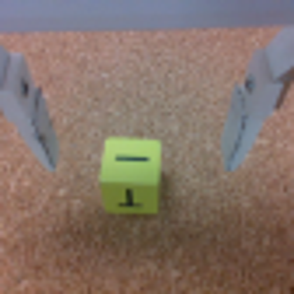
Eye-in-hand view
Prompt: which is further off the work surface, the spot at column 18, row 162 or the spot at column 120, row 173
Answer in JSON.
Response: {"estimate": "spot at column 120, row 173"}

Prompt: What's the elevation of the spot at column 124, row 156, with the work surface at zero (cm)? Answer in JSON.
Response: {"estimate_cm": 3.5}

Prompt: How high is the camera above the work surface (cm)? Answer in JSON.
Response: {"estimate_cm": 20.8}

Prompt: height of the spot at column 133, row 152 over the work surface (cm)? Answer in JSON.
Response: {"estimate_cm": 3.5}

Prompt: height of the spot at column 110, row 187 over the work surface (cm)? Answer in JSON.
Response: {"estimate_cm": 3.0}

